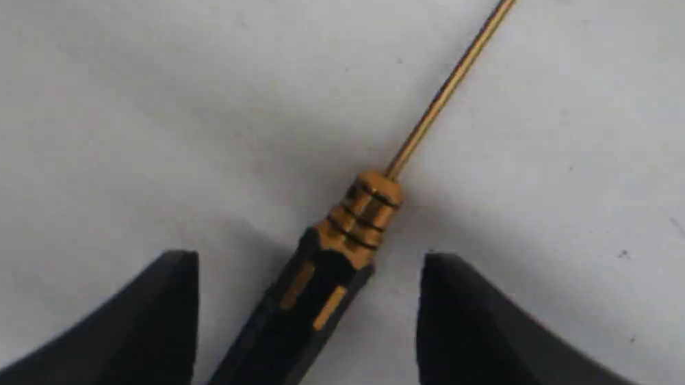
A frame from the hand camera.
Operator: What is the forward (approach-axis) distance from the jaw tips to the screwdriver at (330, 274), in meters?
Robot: Close to 0.018 meters.
